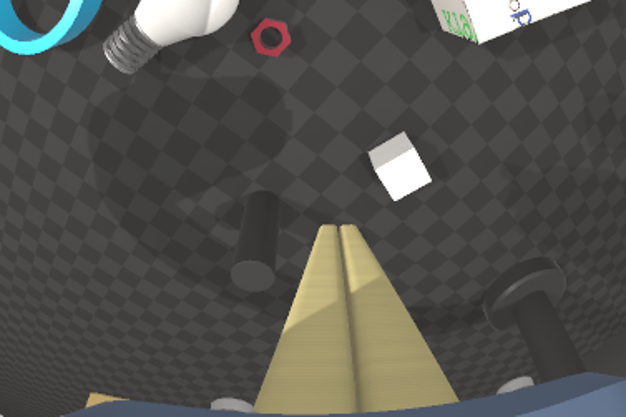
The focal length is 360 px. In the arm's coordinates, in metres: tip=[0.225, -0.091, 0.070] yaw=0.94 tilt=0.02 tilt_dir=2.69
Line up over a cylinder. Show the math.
Cylinder: at (258, 243)
Going straight down, the gripper lands at: (316, 87)
Error right in the picture ≈ -0.032 m
Error up in the picture ≈ -0.072 m
Picture right, in the arm's axes = (cos(yaw), sin(yaw)) = (cos(0.94), sin(0.94)) = (0.590, 0.808)
Picture up, in the arm's axes = (-sin(yaw), cos(yaw)) = (-0.808, 0.590)
Move = error right × picture right + error up × picture up = -0.032 × (0.590, 0.808) + (-0.072) × (-0.808, 0.590) = (0.039, -0.068) m
Target = tip + move = (0.225, -0.091) + (0.039, -0.068) = (0.264, -0.159) m
Length of the move = √(0.039² + (-0.068)²) = 0.078 m
Lined up already (within 0.02 m)? 0.078 ≥ 0.02, so no
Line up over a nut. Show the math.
Nut: at (271, 49)
Going straight down, the gripper lands at: (316, 87)
Error right in the picture ≈ -0.025 m
Error up in the picture ≈ 0.025 m
Picture right, in the arm's axes = (cos(yaw), sin(yaw)) = (cos(0.94), sin(0.94)) = (0.590, 0.808)
Picture up, in the arm's axes = (-sin(yaw), cos(yaw)) = (-0.808, 0.590)
Move = error right × picture right + error up × picture up = -0.025 × (0.590, 0.808) + 0.025 × (-0.808, 0.590) = (-0.035, -0.005) m
Target = tip + move = (0.225, -0.091) + (-0.035, -0.005) = (0.190, -0.096) m
Length of the move = √((-0.035)² + (-0.005)²) = 0.035 m
Lined up already (within 0.02 m)? 0.035 ≥ 0.02, so no
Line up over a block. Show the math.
Block: at (399, 166)
Going straight down, the gripper lands at: (316, 87)
Error right in the picture ≈ 0.049 m
Error up in the picture ≈ -0.040 m
Picture right, in the arm's axes = (cos(yaw), sin(yaw)) = (cos(0.94), sin(0.94)) = (0.590, 0.808)
Picture up, in the arm's axes = (-sin(yaw), cos(yaw)) = (-0.808, 0.590)
Move = error right × picture right + error up × picture up = 0.049 × (0.590, 0.808) + (-0.040) × (-0.808, 0.590) = (0.061, 0.016) m
Target = tip + move = (0.225, -0.091) + (0.061, 0.016) = (0.286, -0.075) m
Length of the move = √(0.061² + 0.016²) = 0.063 m
Lined up already (within 0.02 m)? 0.063 ≥ 0.02, so no
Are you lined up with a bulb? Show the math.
Bulb: at (176, 7)
Going straight down, the gripper lands at: (316, 87)
Error right in the picture ≈ -0.066 m
Error up in the picture ≈ 0.052 m
Picture right, in the arm's axes = (cos(yaw), sin(yaw)) = (cos(0.94), sin(0.94)) = (0.590, 0.808)
Picture up, in the arm's axes = (-sin(yaw), cos(yaw)) = (-0.808, 0.590)
Move = error right × picture right + error up × picture up = -0.066 × (0.590, 0.808) + 0.052 × (-0.808, 0.590) = (-0.081, -0.023) m
Target = tip + move = (0.225, -0.091) + (-0.081, -0.023) = (0.144, -0.114) m
Length of the move = √((-0.081)² + (-0.023)²) = 0.084 m
Lined up (within 0.02 m)? 0.084 ≥ 0.02, so no
